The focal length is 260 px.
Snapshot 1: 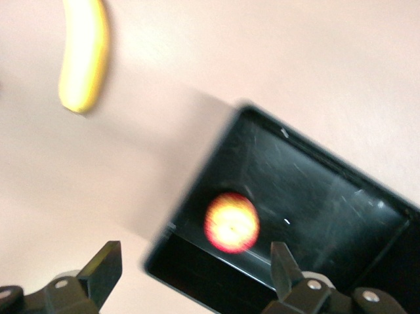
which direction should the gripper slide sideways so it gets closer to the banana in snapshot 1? left
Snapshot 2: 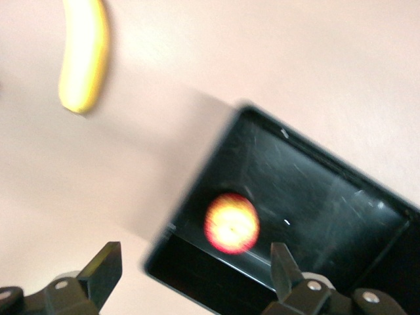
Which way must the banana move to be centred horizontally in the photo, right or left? right
